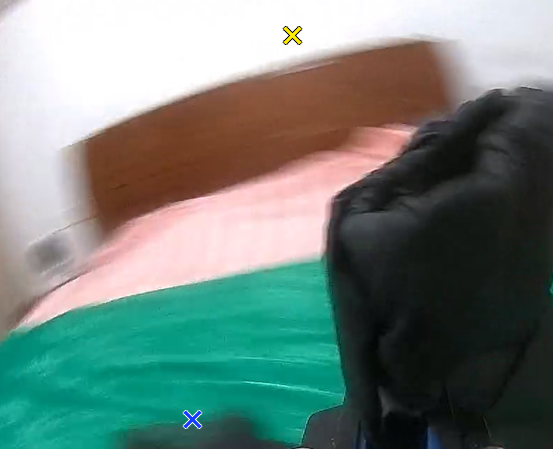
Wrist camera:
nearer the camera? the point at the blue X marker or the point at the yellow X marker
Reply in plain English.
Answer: Comparing the point at the blue X marker with the point at the yellow X marker, the nearer to the camera is the point at the blue X marker.
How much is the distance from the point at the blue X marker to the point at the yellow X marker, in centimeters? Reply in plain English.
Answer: Straight-line distance, the point at the blue X marker to the point at the yellow X marker: 173 cm.
